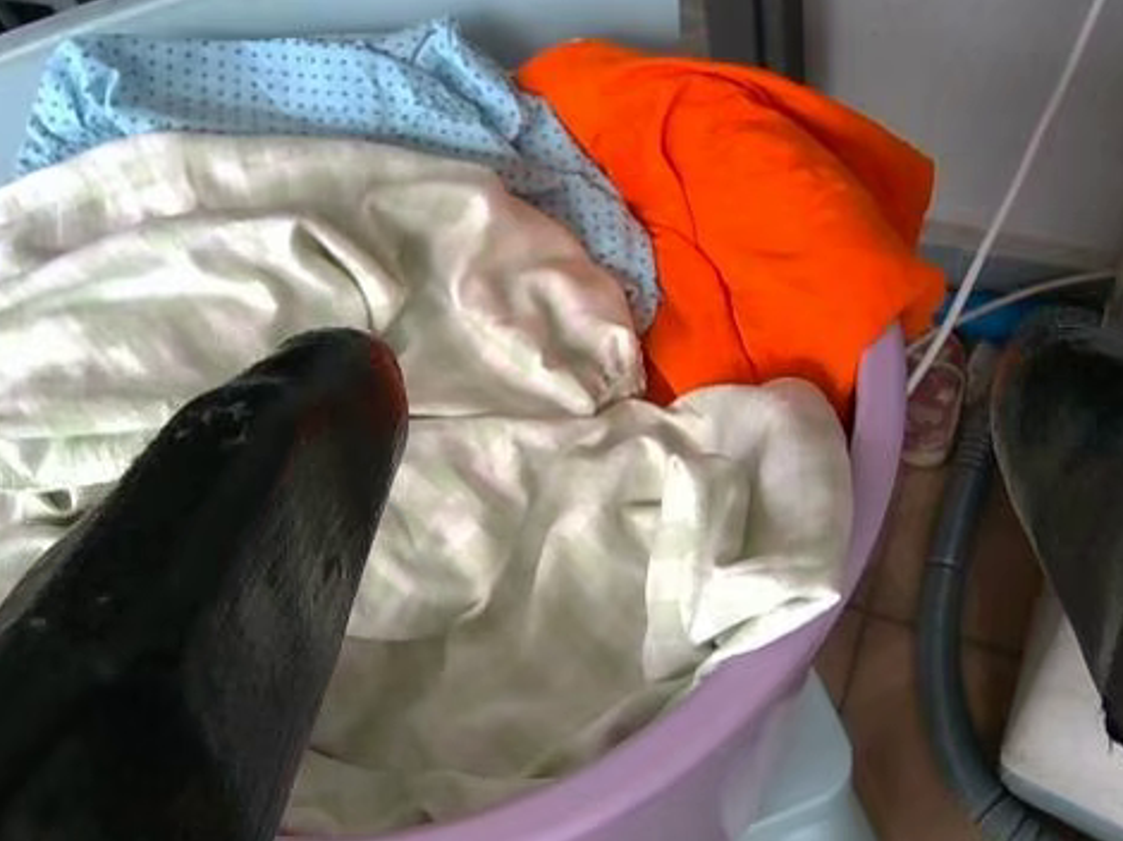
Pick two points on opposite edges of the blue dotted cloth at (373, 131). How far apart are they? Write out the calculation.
True size ≈ 23.0 cm
Edges: (53, 51), (614, 191)
Size in pixels = √((614 - 53)² + (191 - 51)²) = 578 px
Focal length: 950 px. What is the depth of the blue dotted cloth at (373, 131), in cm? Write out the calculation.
Depth = focal length · true size / size in pixels = 950 · 23.0 / 578 = 37.8 cm
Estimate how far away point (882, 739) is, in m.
0.799
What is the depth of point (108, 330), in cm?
30.3
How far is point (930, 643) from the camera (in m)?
0.823
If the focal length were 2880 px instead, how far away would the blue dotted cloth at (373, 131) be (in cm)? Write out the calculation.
Depth = focal length · true size / size in pixels = 2880 · 23.0 / 578 = 114.6 cm
